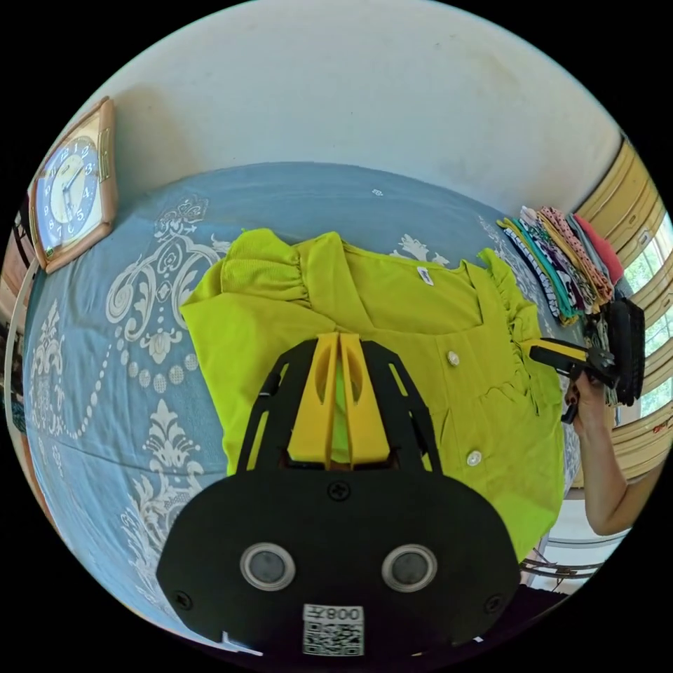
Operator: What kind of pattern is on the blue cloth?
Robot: It has ornate white scrolls and floral motifs.
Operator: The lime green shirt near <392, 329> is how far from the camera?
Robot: Roughly 25.8 cm
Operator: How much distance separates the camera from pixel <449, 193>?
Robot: Roughly 51.1 cm
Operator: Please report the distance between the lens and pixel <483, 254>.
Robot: Roughly 36.8 cm
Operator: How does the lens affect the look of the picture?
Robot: It gives a round fisheye view with curved edges and black corners.
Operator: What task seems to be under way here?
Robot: Folding clothes
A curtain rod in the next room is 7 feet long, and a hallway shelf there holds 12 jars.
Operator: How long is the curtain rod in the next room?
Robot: 7 feet
